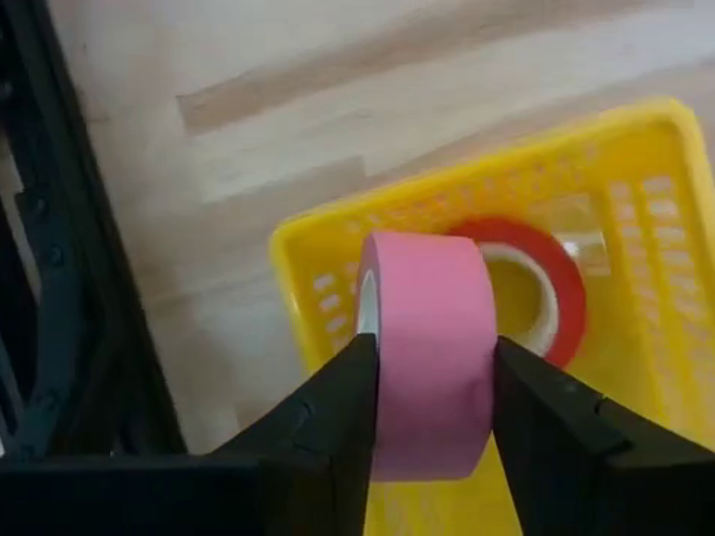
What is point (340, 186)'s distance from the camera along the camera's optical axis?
0.196m

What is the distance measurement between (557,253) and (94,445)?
0.589 feet

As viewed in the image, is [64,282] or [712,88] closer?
[712,88]

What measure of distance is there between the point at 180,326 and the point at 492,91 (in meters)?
0.167

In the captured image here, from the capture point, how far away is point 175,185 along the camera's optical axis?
0.215m

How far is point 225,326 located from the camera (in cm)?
21.9

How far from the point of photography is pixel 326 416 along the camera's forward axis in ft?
0.227

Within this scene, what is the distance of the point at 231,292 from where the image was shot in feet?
0.708

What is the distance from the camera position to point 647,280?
0.160 metres

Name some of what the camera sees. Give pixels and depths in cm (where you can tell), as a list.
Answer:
- yellow basket [682, 268]
- pink tape roll [426, 350]: 9.6 cm

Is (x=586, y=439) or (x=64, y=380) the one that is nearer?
(x=586, y=439)

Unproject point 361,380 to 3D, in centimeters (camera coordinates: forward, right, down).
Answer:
(8.2, 0.1, 1.9)

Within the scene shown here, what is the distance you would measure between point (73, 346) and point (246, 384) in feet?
0.229

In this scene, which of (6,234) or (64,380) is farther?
(6,234)

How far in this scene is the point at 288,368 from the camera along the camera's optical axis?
0.214 meters

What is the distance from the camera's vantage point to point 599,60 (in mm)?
165

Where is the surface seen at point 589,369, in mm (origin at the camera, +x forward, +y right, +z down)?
(174, 87, 38)

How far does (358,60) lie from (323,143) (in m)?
0.034
